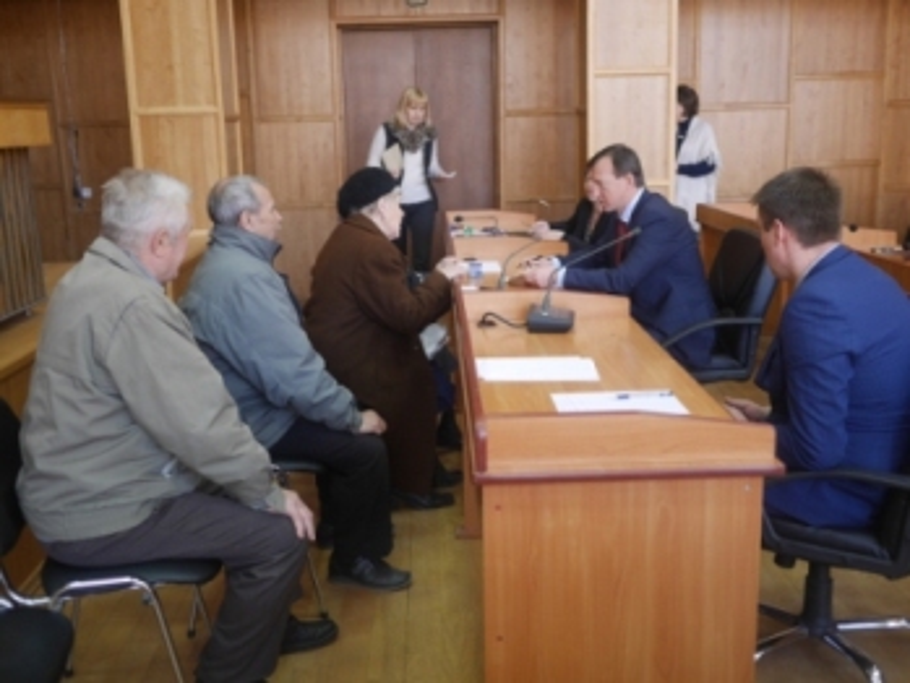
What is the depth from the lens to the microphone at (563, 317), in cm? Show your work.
Edges: (630, 229), (556, 332)
True span across the view: about 42.1 cm
Span in pixels = sqrt((630 - 556)^2 + (332 - 229)^2) = 127 px
Focal length: about 1050 px
Distance = focal length * true span / span in pixels = 1050 * 42.1 / 127 = 348.1 cm
